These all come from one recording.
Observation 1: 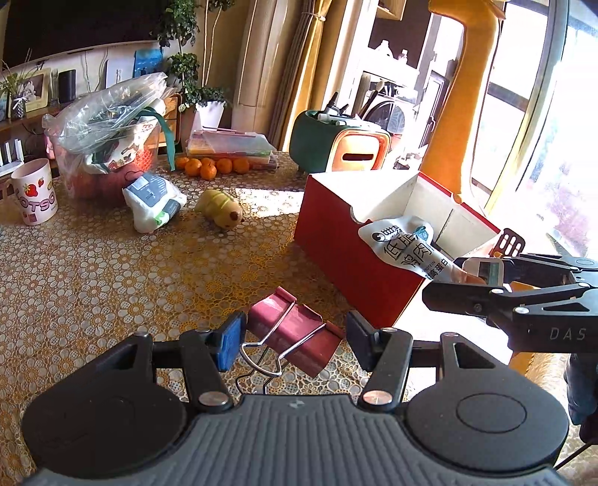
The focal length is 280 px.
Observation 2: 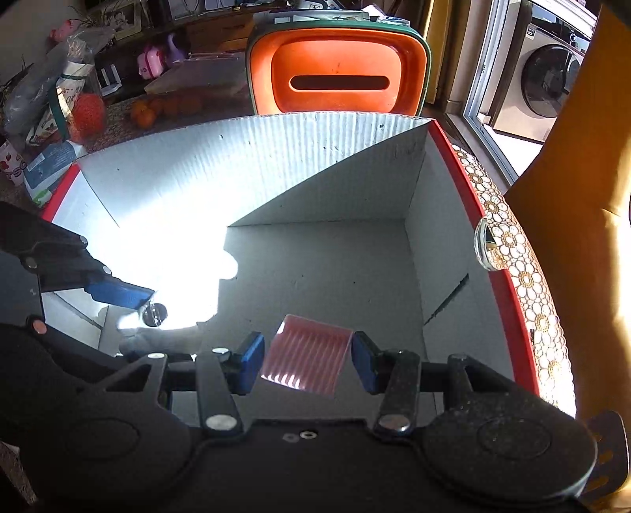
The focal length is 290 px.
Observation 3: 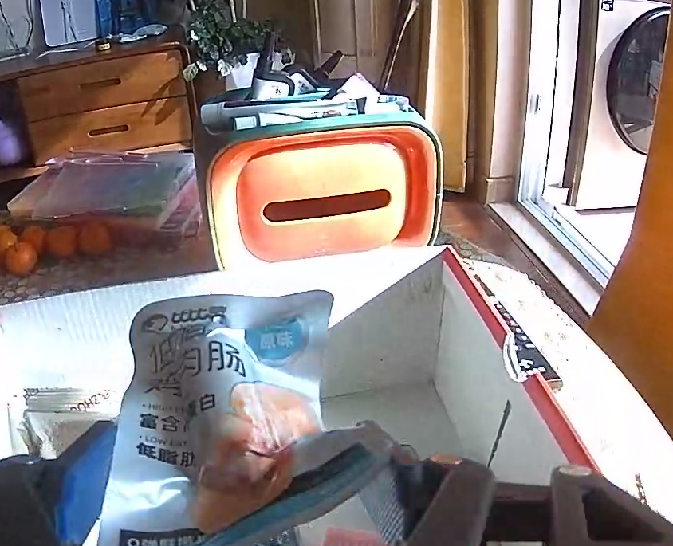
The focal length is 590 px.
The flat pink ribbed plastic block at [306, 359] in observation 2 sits 5.5 inches from the camera.
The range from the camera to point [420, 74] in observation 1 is 73.1 inches.
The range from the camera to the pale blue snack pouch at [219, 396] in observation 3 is 5.3 inches.
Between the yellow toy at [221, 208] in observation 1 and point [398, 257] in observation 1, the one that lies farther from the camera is the yellow toy at [221, 208] in observation 1.
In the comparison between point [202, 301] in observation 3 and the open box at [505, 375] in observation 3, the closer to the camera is point [202, 301] in observation 3.
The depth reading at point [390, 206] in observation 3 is 18.8 inches.
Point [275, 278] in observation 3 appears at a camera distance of 13.3 inches.
